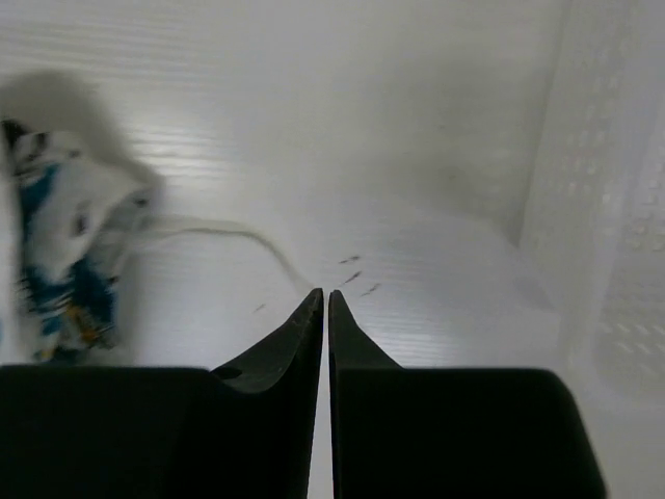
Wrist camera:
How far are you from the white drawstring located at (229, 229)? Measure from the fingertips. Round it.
Estimated at 0.10 meters.

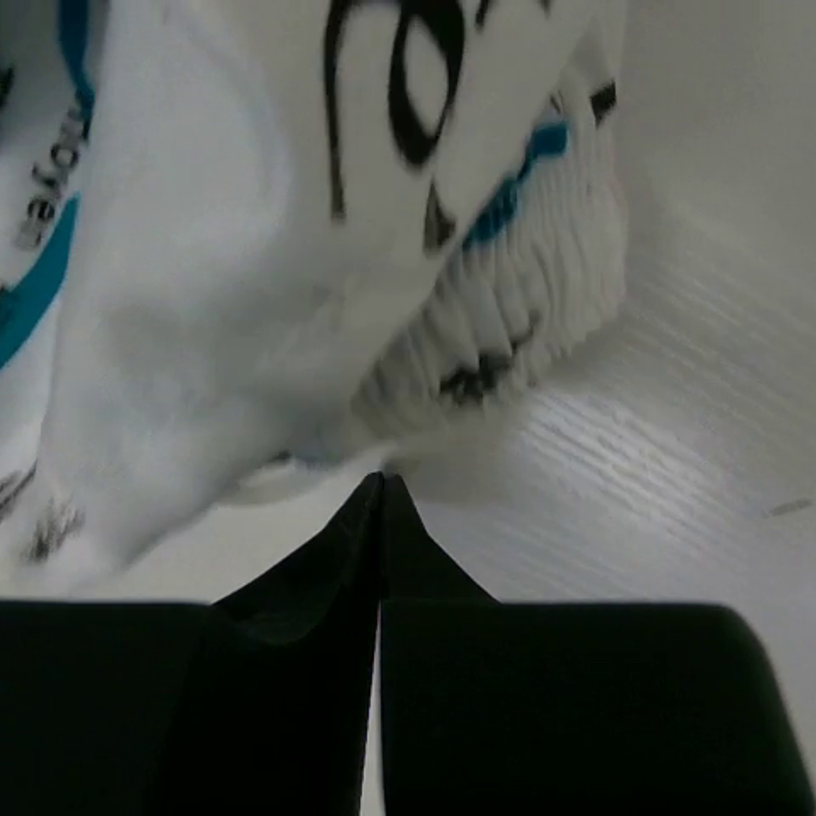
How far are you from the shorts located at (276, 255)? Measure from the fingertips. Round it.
Estimated at 0.07 meters.

